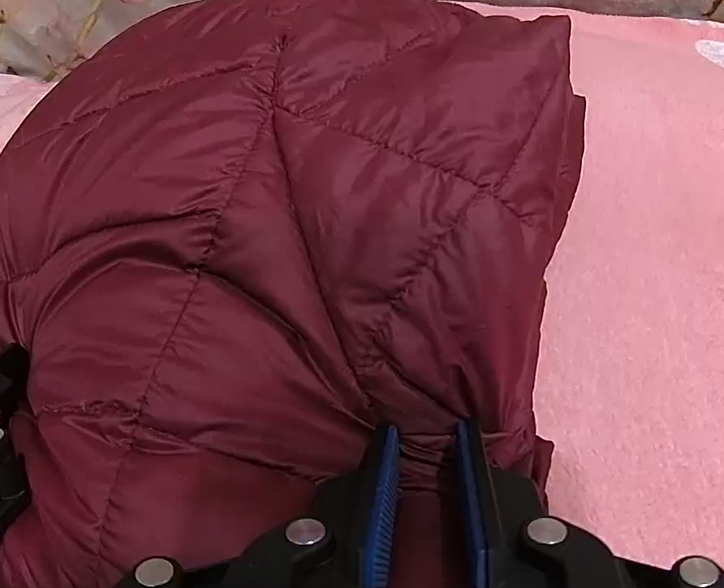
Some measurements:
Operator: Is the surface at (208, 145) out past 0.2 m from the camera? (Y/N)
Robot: N.
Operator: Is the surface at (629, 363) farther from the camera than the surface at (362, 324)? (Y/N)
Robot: Y.
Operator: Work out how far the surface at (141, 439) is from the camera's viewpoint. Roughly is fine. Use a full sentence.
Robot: The surface at (141, 439) lies at roughly 0.10 m from the camera.
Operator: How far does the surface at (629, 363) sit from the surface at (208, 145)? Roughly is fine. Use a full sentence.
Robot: The straight-line distance between the surface at (208, 145) and the surface at (629, 363) is 0.14 m.
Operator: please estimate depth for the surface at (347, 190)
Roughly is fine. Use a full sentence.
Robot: Seen from the camera, the surface at (347, 190) lies at a depth of 0.12 m.
